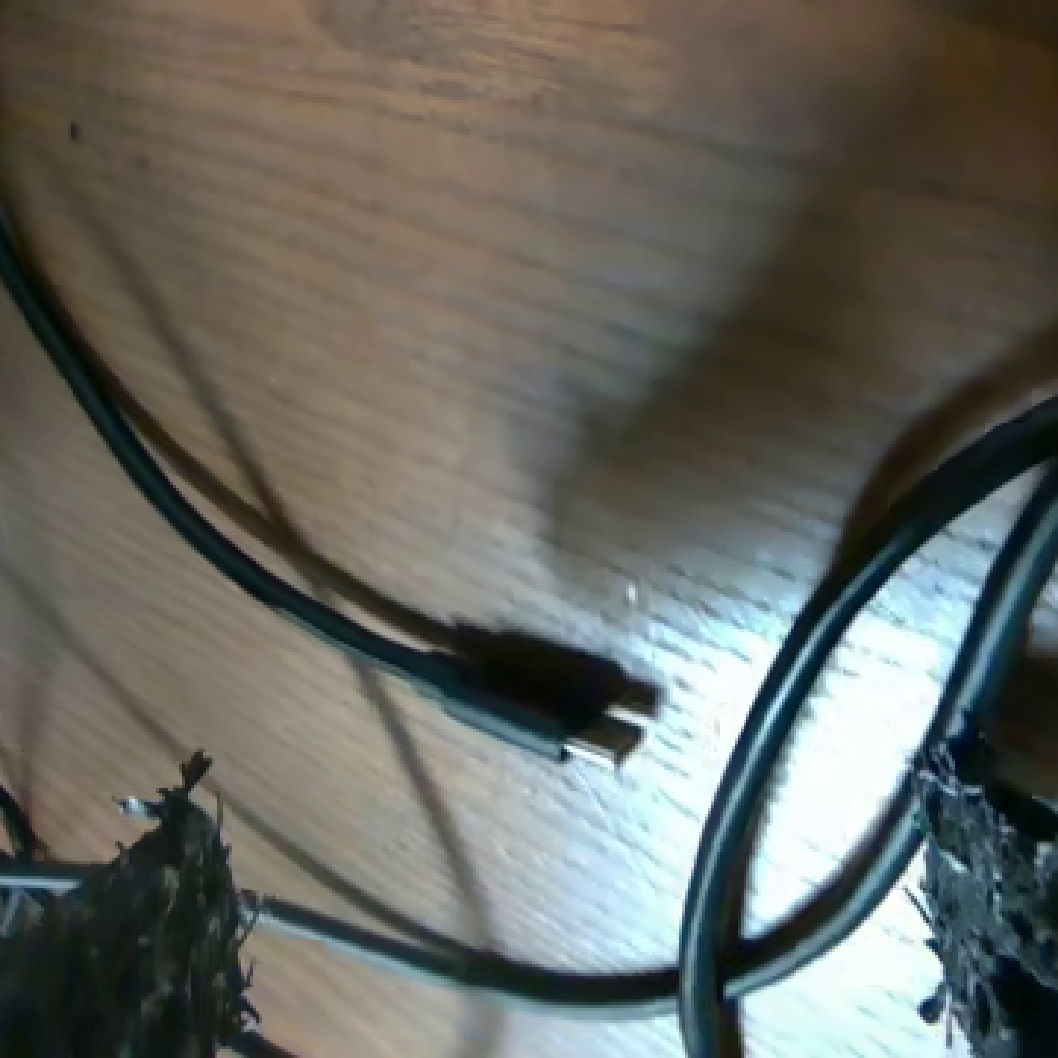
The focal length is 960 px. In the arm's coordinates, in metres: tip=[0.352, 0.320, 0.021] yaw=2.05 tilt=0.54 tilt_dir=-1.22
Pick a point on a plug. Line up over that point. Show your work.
Plug: pixel (577, 721)
Spot straight below the gripper: (674, 732)
Offset right in the picture ≈ -0.014 m
Offset up in the picture ≈ -0.003 m
Picture right, in the arm's axes = (cos(yaw), sin(yaw)) = (cos(2.05), sin(2.05)) = (-0.461, 0.887)
Picture up, in the arm's axes = (-sin(yaw), cos(yaw)) = (-0.887, -0.461)
Move = offset right * picture right + offset up * picture up = -0.014 * (-0.461, 0.887) + (-0.003) * (-0.887, -0.461) = (0.009, -0.011) m
Goal = tip + move = (0.352, 0.320) + (0.009, -0.011) = (0.361, 0.309) m
Length of the move = sqrt(0.009^2 + (-0.011)^2) = 0.014 m
Lined up already (within 0.02 m)? 0.014 < 0.02, so yes
